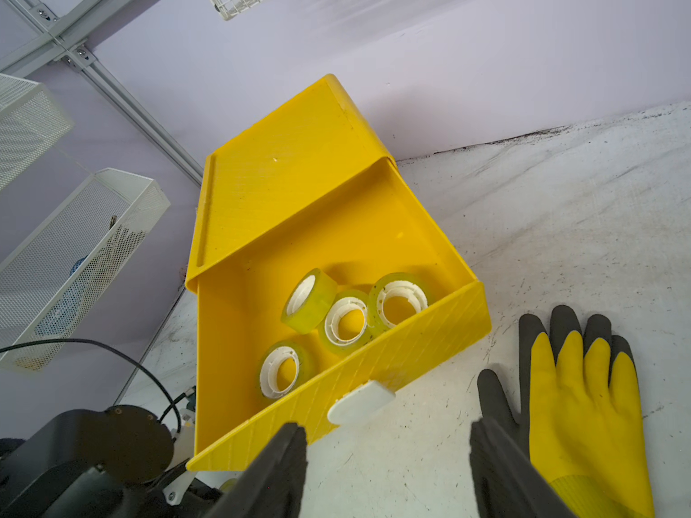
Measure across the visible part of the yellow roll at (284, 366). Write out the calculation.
Actual size ≈ 4.2 cm
Opposite edges: (259, 382), (306, 353)
Apparent size = √((306 - 259)² + (382 - 353)²) = 55 px
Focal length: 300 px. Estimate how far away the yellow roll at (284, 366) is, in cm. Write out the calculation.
Depth = focal length × actual size / apparent size = 300 × 4.2 / 55 = 22.9 cm
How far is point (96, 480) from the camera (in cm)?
17.4
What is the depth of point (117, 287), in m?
0.620
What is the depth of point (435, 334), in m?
0.171
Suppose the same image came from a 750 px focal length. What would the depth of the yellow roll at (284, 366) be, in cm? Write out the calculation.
Depth = focal length × actual size / apparent size = 750 × 4.2 / 55 = 57.3 cm
